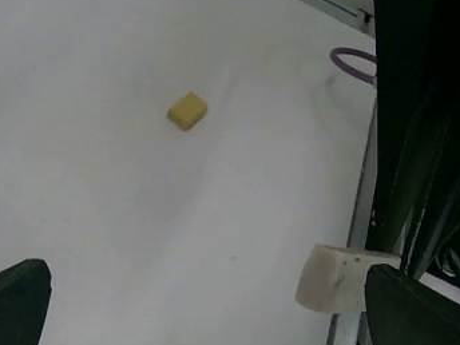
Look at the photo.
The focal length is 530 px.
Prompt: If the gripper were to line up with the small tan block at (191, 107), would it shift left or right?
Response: Should be left.

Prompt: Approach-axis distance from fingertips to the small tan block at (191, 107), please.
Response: About 11 inches.

